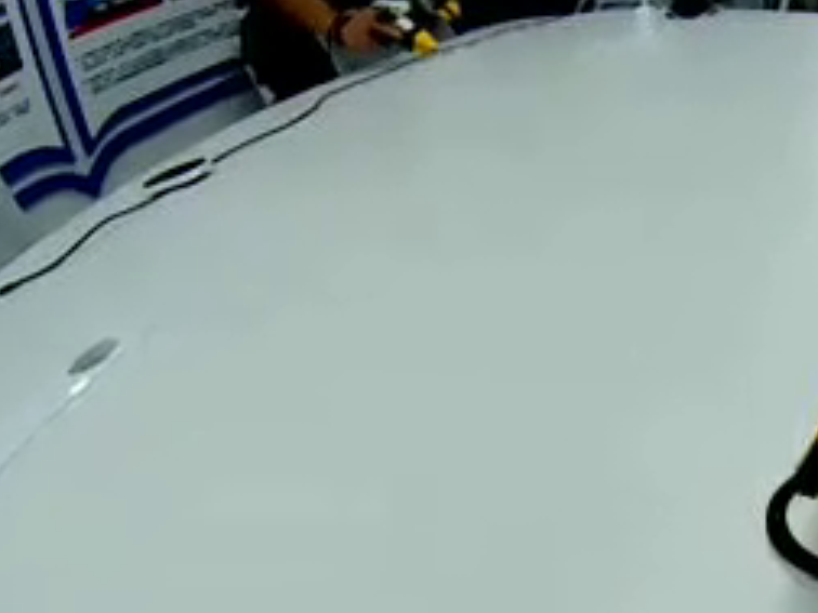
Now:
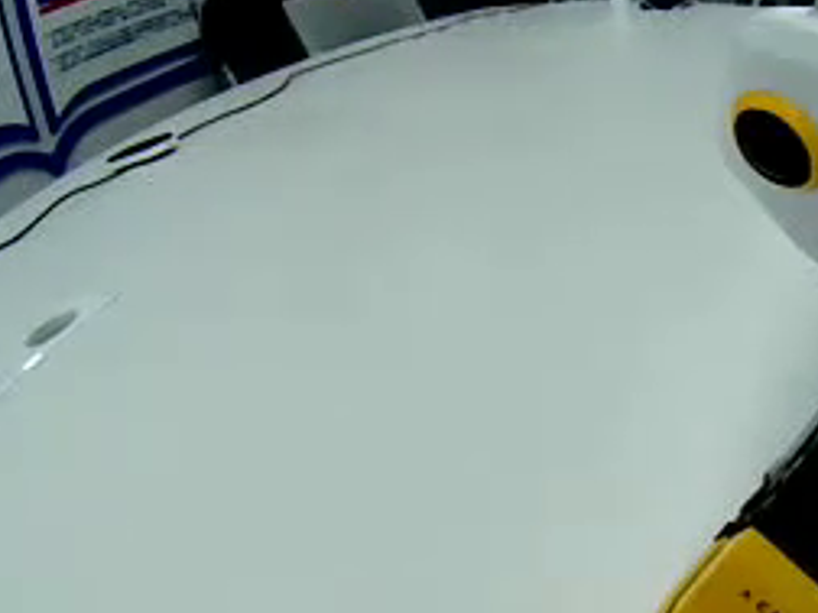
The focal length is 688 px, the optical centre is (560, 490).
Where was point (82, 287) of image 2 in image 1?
[124, 312]
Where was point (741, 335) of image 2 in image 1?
[757, 354]
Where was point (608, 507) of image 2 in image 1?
[622, 528]
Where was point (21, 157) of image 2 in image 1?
[57, 179]
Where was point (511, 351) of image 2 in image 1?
[533, 376]
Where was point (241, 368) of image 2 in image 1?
[277, 395]
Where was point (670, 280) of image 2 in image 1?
[689, 300]
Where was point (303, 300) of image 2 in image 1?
[335, 326]
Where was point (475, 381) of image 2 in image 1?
[498, 406]
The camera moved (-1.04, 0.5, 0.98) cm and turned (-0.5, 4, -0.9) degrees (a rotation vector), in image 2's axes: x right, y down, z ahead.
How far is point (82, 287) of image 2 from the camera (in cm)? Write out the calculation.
Same point in image 1: (124, 312)
Lens distortion: too large to triangulate
Depth by eye ~ 38.6 cm
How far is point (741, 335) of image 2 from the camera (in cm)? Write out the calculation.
Same point in image 1: (757, 354)
Lens distortion: too large to triangulate
Depth by eye ~ 26.3 cm
